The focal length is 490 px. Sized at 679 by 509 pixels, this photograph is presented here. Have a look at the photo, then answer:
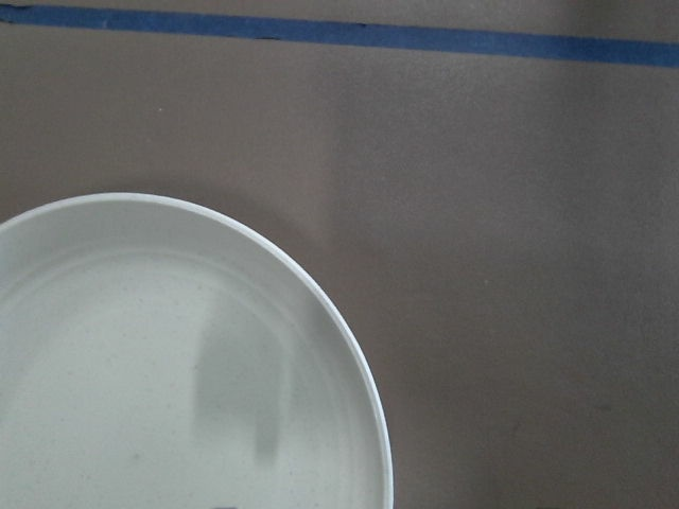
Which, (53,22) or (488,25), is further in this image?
(53,22)

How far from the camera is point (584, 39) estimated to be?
0.642 feet

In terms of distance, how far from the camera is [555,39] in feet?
0.646

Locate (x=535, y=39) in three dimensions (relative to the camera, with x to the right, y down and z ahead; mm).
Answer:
(79, -86, 198)

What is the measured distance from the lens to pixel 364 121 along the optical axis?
0.203 m

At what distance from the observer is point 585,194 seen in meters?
0.190

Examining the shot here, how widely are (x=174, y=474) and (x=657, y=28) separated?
0.260 meters

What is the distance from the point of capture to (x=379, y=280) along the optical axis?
0.643 ft

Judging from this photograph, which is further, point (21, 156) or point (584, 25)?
point (21, 156)

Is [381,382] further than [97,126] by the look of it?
No

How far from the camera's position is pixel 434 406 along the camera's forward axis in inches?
7.45

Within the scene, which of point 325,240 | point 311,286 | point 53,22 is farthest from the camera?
point 53,22

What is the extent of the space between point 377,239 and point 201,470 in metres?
0.114

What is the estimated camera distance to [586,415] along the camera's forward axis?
0.183 m

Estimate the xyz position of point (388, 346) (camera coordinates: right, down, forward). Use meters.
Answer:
(0.019, 0.037, 0.193)

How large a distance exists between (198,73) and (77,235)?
0.085 m

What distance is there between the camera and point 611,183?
18.9 cm

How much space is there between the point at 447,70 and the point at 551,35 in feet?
0.142

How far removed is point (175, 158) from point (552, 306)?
166 mm

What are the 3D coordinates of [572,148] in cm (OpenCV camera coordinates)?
(9.1, -4.1, 19.2)

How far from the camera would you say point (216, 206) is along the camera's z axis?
0.207 m

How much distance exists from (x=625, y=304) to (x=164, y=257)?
0.585 feet

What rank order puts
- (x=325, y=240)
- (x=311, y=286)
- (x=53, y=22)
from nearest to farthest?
(x=311, y=286)
(x=325, y=240)
(x=53, y=22)
